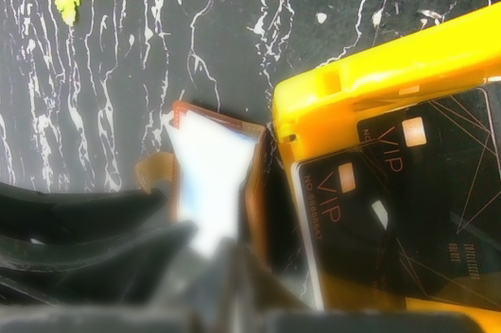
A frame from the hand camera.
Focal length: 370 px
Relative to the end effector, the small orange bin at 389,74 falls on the right.
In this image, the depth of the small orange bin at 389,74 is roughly 8cm.
